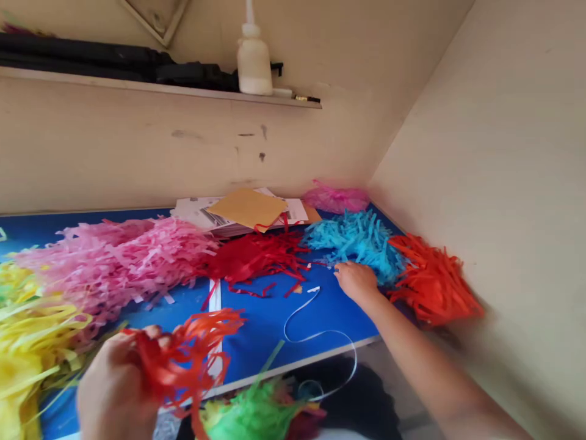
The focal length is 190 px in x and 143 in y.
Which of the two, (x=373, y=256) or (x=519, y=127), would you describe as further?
(x=519, y=127)

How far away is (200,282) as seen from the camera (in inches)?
18.04

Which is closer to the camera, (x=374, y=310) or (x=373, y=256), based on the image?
(x=374, y=310)

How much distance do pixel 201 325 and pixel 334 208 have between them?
544 millimetres

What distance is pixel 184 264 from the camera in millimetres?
457

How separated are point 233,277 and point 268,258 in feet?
0.318

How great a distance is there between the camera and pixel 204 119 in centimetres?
44.5

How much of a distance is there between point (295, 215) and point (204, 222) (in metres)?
0.260

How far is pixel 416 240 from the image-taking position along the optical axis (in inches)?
21.91

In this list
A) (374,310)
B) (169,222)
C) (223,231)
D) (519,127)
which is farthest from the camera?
(519,127)

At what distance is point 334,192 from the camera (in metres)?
0.642

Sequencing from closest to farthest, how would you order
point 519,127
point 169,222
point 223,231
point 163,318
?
point 163,318 < point 169,222 < point 223,231 < point 519,127

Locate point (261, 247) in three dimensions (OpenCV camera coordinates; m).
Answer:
(-0.077, 0.092, 0.495)

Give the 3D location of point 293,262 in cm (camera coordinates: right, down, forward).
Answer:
(0.2, 14.4, 50.0)

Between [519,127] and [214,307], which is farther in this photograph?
[519,127]

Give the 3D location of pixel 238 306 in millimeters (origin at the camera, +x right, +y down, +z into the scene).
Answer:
(-112, 239, 410)

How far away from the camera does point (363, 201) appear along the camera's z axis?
69.3 centimetres

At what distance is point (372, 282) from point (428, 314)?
0.164m

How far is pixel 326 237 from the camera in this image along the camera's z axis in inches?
20.23

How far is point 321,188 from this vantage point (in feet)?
2.053

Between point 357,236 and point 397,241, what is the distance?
0.558 feet

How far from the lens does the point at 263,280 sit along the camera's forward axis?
1.518 feet

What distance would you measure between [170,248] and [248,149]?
15.54 inches
